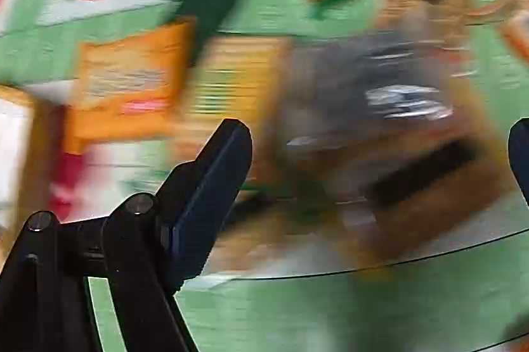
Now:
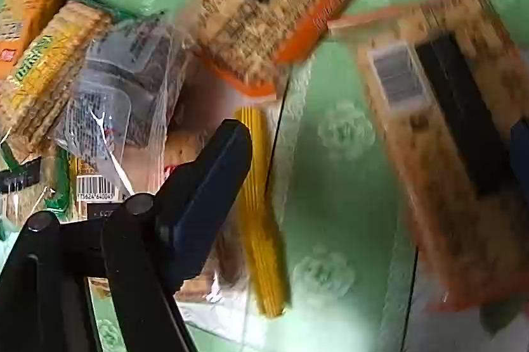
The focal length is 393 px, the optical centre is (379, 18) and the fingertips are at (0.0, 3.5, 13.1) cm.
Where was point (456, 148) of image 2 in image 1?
out of view
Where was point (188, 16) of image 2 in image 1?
[385, 22]
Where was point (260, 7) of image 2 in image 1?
[437, 8]
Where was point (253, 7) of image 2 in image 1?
[434, 8]
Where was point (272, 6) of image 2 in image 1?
[444, 6]
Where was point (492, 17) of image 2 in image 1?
out of view
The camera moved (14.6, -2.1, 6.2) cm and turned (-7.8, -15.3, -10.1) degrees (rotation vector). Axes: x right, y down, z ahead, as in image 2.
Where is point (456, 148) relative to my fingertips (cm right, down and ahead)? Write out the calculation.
In image 1: out of view, so can't triangulate
Depth ≈ 11.6 cm
Right of the camera ≈ 2.4 cm
Down from the camera ≈ 4.0 cm
Offset = (right, down, depth) - fingertips = (2.4, 4.0, 11.6) - (0.0, 3.5, 13.1) = (2.4, 0.5, -1.5) cm
Between the fingers? maybe
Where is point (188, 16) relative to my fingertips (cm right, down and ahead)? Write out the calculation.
In image 1: (385, 22)
Lens distortion: large, but it has little effect on this depth
With the camera's turn undone = (385, 22) rotated by (7.8, 15.3, 10.1) degrees = (497, -22)
Disparity in x = 497 - 188 = 309 px
Pixels from centre = 497 - 379 = 118 px
Depth = (focal length × move right - pixels from centre × move ahead) / disparity = (393 × 14.6 - 118 × 6.2) / 309 = (5737.8 - 731.6) / 309 = 5006.2 / 309 = 16.2 cm
Right of the camera ≈ -8.6 cm
Down from the camera ≈ -0.1 cm
Offset = (right, down, depth) - fingertips = (-8.6, -0.1, 16.2) - (0.0, 3.5, 13.1) = (-8.6, -3.6, 3.1) cm
Between the fingers? no
